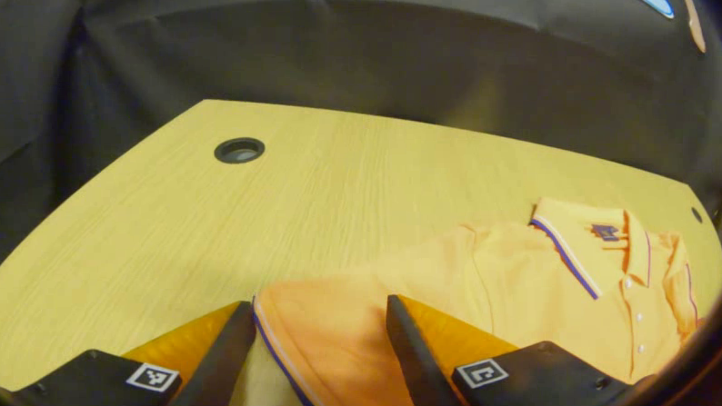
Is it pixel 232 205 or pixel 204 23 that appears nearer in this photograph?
pixel 232 205

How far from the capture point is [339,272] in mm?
184

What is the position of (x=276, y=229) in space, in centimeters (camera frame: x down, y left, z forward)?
(2.3, 6.1, 20.5)

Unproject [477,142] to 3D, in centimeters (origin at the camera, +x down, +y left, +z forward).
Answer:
(-8.9, -16.1, 36.6)

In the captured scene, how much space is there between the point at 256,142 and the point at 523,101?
15.24 inches

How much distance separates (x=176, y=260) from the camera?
0.166m

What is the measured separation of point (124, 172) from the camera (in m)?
0.223

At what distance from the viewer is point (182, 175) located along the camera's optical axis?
23.7 centimetres

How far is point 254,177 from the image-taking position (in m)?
0.250

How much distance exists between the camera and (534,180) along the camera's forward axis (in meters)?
0.307

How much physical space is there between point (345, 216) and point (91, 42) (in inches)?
27.31

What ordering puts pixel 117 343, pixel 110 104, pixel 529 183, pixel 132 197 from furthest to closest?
1. pixel 110 104
2. pixel 529 183
3. pixel 132 197
4. pixel 117 343

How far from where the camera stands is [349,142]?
1.064 ft

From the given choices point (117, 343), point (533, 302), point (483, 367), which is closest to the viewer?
point (483, 367)

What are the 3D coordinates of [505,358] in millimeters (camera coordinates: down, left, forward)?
(62, -52, 78)

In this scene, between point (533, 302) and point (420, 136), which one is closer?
point (533, 302)

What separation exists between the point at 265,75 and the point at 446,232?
37.5 centimetres

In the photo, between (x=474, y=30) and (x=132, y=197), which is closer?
(x=132, y=197)

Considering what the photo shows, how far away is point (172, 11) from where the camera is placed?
1.031 ft

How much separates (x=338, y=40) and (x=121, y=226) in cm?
37.6

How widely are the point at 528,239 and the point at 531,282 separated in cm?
5.1

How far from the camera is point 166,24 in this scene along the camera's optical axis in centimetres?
33.1

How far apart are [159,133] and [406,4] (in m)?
0.385
